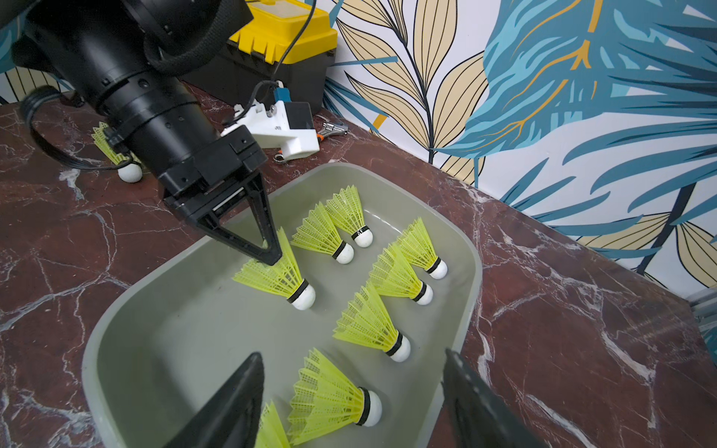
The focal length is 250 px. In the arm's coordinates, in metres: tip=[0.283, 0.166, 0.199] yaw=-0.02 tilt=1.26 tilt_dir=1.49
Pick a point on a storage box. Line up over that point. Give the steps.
Storage box: at (185, 340)
Spot straight below the gripper: (315, 429)
Offset right in the picture ≈ -0.131 m
Offset up in the picture ≈ 0.065 m
Picture right, in the arm's axes = (cos(yaw), sin(yaw)) = (cos(-0.02), sin(-0.02)) = (1.000, -0.020)
Picture up, in the arm's axes = (-sin(yaw), cos(yaw)) = (0.020, 1.000)
Move = offset right * picture right + offset up * picture up = -0.131 * (1.000, -0.020) + 0.065 * (0.020, 1.000) = (-0.130, 0.068) m
Goal = tip + move = (0.283, 0.166) + (-0.130, 0.068) = (0.153, 0.234) m
Length of the move = sqrt((-0.130)^2 + 0.068^2) = 0.147 m
Lined up before moving (within 0.02 m)? 0.147 >= 0.02, so no
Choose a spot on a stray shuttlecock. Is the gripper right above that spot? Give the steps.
Stray shuttlecock: at (129, 170)
Spot straight below the gripper: (315, 429)
Offset right in the picture ≈ -0.287 m
Offset up in the picture ≈ 0.259 m
Picture right, in the arm's axes = (cos(yaw), sin(yaw)) = (cos(-0.02), sin(-0.02)) = (1.000, -0.020)
Picture up, in the arm's axes = (-sin(yaw), cos(yaw)) = (0.020, 1.000)
Move = offset right * picture right + offset up * picture up = -0.287 * (1.000, -0.020) + 0.259 * (0.020, 1.000) = (-0.282, 0.265) m
Goal = tip + move = (0.283, 0.166) + (-0.282, 0.265) = (0.001, 0.431) m
Length of the move = sqrt((-0.282)^2 + 0.265^2) = 0.387 m
Lined up (within 0.02 m)? 0.387 >= 0.02, so no
